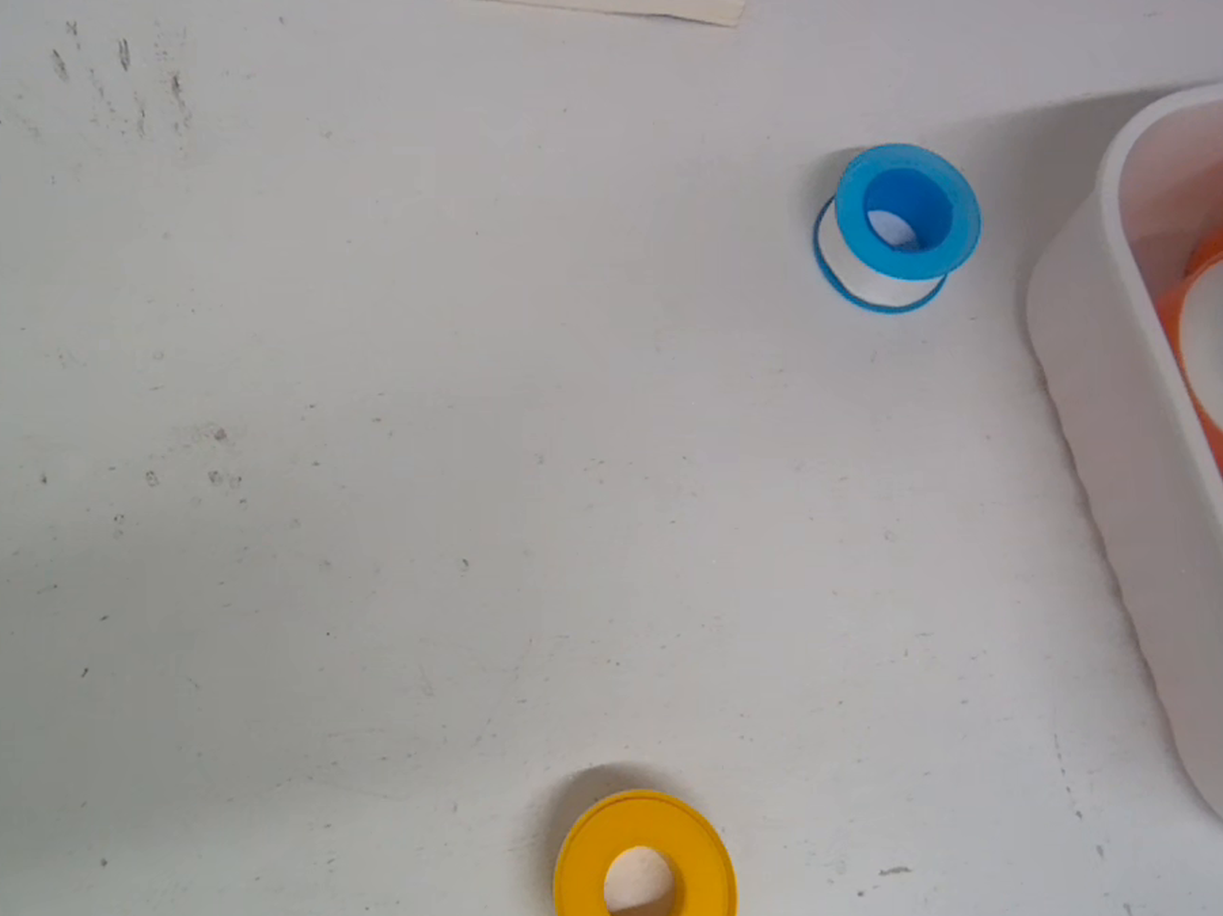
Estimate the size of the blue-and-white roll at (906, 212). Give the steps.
Actual span ≈ 5.9 cm
Edges: (839, 291), (948, 164)
Span in pixels = √((948 - 839)² + (291 - 164)²) = 167 px
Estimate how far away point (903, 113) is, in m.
0.373
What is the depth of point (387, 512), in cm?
32.1
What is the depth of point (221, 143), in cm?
35.6
